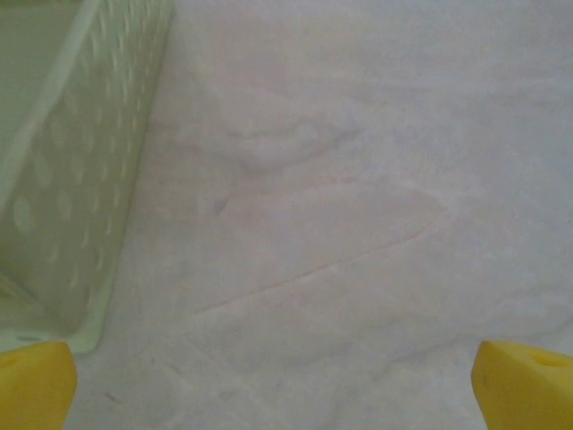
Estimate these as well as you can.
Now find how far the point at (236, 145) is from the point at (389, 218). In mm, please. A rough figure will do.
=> In the real scene, the point at (389, 218) and the point at (236, 145) are separated by 86 mm, point to point.
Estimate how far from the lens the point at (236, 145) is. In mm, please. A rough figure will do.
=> Looking through the camera, the point at (236, 145) is about 208 mm away.
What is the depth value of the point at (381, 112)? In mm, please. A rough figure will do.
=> From the viewpoint of this photo, the point at (381, 112) is 222 mm away.
